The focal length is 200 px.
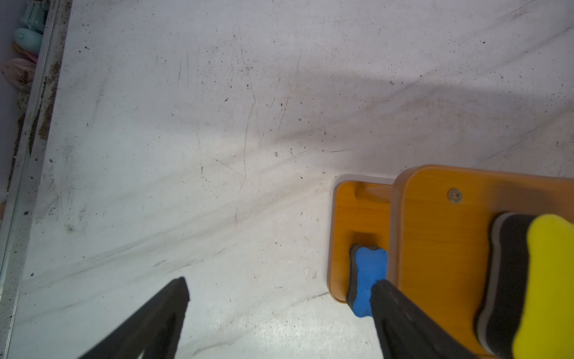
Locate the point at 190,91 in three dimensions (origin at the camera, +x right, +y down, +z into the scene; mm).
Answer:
(-122, -105, 267)

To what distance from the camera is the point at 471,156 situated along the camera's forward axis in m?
0.261

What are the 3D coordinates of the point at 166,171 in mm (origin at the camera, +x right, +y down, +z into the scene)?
(-149, -6, 258)

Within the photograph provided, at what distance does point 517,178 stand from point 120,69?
1.325 feet

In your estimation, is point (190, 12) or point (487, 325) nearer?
point (487, 325)

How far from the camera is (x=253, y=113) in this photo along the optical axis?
0.265 m

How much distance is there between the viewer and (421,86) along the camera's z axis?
0.885 feet

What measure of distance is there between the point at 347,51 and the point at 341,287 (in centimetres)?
28.5

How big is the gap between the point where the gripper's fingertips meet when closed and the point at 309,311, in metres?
0.184

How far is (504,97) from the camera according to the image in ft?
0.882

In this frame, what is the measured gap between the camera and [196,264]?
0.249m

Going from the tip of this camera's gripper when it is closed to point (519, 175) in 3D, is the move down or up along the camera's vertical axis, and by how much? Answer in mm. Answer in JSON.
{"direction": "up", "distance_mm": 51}

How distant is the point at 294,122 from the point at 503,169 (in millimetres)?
276

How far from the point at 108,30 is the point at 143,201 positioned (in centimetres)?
22.4

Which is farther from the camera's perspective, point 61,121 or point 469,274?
point 61,121

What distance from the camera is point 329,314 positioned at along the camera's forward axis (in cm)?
24.5

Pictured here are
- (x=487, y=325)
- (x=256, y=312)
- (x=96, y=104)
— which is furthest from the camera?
(x=96, y=104)

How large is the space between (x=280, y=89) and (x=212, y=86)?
0.090 meters

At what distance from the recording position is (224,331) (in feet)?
0.795

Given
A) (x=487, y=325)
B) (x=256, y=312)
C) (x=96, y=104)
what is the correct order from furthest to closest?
(x=96, y=104), (x=256, y=312), (x=487, y=325)

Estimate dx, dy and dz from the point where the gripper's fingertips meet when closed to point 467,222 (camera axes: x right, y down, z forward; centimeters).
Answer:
(10.3, -2.7, 1.6)

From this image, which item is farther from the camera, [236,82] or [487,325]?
[236,82]

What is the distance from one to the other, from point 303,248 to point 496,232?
6.98 inches

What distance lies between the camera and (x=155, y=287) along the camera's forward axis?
0.246m

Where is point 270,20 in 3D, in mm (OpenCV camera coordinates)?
(-16, -200, 276)

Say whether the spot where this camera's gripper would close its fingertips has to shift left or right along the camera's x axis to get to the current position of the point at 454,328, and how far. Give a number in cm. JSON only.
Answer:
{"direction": "right", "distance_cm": 9.1}

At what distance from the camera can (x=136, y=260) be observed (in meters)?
0.249
